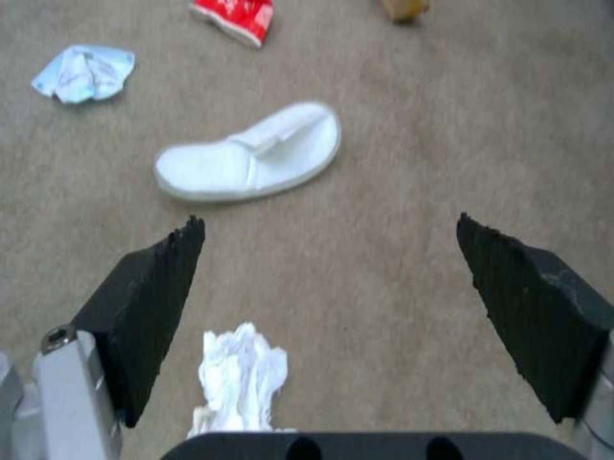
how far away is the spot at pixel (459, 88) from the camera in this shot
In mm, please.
Close to 601 millimetres.
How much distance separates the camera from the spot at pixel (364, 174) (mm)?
It's about 476 millimetres away.
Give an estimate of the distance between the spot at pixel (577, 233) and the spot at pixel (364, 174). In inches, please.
Roughly 12.7 inches.
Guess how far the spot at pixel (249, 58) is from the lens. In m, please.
Estimated at 0.573 metres.
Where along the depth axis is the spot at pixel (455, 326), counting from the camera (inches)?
It's about 14.9 inches away.
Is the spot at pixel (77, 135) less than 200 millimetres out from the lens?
no
